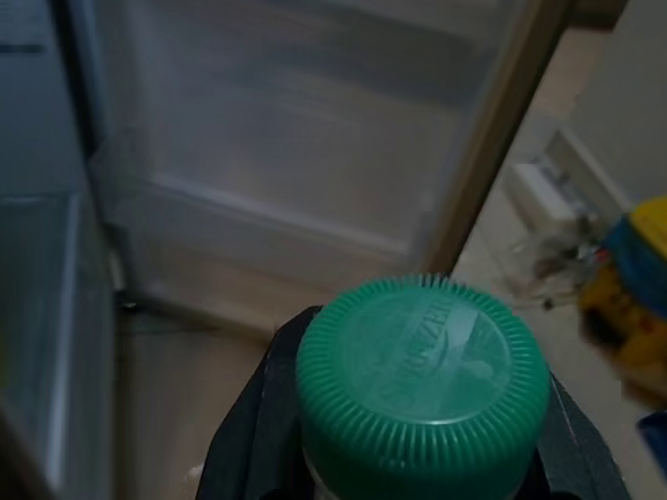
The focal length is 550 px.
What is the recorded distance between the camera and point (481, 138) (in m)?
0.632

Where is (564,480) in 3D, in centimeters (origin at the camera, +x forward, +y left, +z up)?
(6.6, -2.9, -2.9)

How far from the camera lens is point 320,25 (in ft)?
1.986

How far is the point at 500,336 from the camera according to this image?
6.6 centimetres

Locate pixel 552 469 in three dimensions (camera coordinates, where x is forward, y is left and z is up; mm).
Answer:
(67, -28, -28)

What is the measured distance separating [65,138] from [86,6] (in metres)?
0.201

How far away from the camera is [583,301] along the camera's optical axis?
1.252m

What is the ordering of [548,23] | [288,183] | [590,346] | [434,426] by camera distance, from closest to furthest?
[434,426] → [548,23] → [288,183] → [590,346]

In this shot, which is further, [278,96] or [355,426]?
[278,96]

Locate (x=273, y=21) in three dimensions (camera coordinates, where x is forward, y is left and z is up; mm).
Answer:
(615, 65, 249)

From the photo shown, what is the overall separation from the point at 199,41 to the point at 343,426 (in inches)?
26.27

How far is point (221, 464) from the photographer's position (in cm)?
6.8

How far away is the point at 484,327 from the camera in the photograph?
0.221 ft

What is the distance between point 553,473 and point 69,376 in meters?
0.659

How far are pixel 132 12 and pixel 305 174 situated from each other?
0.894 ft

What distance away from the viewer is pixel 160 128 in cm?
75.3

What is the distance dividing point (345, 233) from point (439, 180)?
170 millimetres

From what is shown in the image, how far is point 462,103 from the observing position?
640mm

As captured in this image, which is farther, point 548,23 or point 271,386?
point 548,23

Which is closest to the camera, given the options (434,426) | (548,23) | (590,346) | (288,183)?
(434,426)

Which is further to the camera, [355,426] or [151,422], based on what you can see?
[151,422]

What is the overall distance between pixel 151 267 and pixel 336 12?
0.554m

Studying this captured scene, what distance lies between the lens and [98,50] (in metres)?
0.656
